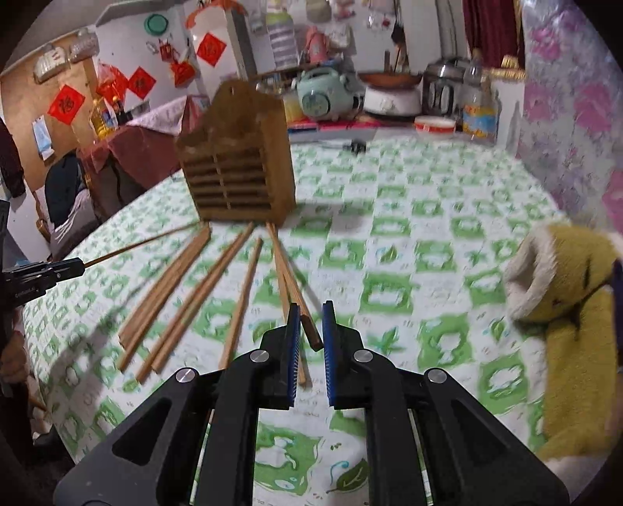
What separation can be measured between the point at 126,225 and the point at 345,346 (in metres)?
0.526

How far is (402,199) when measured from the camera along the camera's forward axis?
0.307 m

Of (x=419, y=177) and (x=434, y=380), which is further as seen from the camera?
(x=419, y=177)

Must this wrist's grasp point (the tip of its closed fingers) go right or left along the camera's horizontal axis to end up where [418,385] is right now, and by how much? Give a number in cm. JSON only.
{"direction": "right", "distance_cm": 3.5}

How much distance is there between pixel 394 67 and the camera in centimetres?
165.9

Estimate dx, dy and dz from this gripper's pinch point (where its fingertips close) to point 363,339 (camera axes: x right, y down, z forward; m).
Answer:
(0.037, 0.029, 0.034)

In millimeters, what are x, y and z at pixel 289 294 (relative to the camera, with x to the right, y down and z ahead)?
(-20, 40, 209)

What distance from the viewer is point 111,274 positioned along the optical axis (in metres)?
0.268

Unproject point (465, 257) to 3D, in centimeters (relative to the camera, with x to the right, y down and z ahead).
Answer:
(15.6, 0.8, 20.7)

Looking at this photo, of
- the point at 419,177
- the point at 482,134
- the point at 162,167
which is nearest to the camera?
the point at 419,177

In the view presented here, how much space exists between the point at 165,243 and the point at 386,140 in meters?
0.542

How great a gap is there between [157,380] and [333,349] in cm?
16.6

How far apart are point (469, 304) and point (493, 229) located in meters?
0.134

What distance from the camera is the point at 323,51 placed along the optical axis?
154.4cm

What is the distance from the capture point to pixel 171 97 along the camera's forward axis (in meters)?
2.142

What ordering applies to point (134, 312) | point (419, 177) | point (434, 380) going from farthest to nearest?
point (419, 177)
point (134, 312)
point (434, 380)

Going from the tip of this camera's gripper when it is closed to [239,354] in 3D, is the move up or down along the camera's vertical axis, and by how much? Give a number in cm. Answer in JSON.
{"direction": "down", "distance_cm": 4.5}

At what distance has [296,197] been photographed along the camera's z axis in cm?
35.9

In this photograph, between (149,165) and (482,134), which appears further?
(149,165)

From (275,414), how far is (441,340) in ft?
0.416

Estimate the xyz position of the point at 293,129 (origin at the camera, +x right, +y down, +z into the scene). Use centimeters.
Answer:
(-7.9, -50.8, 92.3)

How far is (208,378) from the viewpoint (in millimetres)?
69

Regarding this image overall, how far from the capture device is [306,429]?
116 millimetres

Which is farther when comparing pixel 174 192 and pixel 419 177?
pixel 174 192

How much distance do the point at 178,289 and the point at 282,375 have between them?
21.0cm

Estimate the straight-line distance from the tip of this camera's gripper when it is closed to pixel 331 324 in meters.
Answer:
0.032

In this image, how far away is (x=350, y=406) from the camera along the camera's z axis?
0.063 meters
